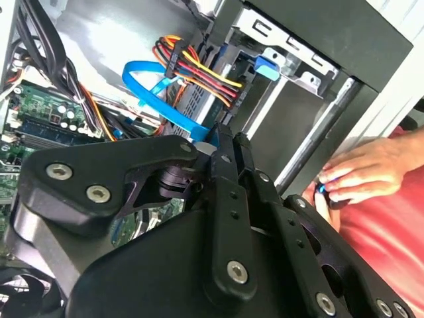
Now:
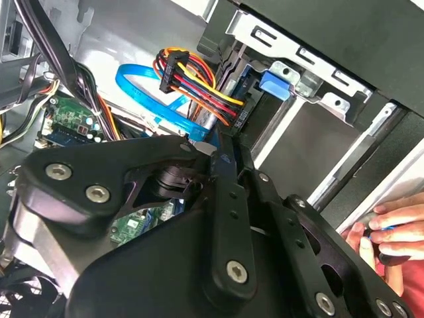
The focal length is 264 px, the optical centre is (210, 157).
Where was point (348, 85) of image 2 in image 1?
[322, 65]
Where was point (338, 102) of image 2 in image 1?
[312, 79]
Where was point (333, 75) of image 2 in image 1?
[312, 58]
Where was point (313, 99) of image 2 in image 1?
[293, 77]
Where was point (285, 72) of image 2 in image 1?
[274, 57]
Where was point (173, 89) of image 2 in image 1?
[176, 75]
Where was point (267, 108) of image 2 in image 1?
[258, 87]
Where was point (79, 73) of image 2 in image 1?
[61, 60]
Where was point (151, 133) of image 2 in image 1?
[136, 118]
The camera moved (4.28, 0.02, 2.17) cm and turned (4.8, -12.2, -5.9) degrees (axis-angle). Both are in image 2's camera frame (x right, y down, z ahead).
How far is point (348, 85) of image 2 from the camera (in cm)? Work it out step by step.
Match in image 1: (322, 65)
Lens distortion: small
Corrected for the turn = (322, 65) rotated by (-4.8, 12.2, 5.9) degrees = (401, 95)
Parallax in x = 401 - 348 = 53 px
Pixels from centre = 401 - 210 = 191 px
Depth = (focal length * move right - pixels from centre * move ahead) / parallax = (264 * 4.28 - 191 * 2.17) / 53 = (1129.92 - 414.47) / 53 = 715.45 / 53 = 13.5 cm
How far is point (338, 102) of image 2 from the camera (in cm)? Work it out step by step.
Match in image 1: (312, 79)
Lens distortion: small
Corrected for the turn = (312, 79) rotated by (-4.8, 12.2, 5.9) degrees = (388, 110)
Parallax in x = 388 - 338 = 50 px
Pixels from centre = 388 - 210 = 178 px
Depth = (focal length * move right - pixels from centre * move ahead) / parallax = (264 * 4.28 - 178 * 2.17) / 50 = (1129.92 - 386.26) / 50 = 743.66 / 50 = 14.9 cm
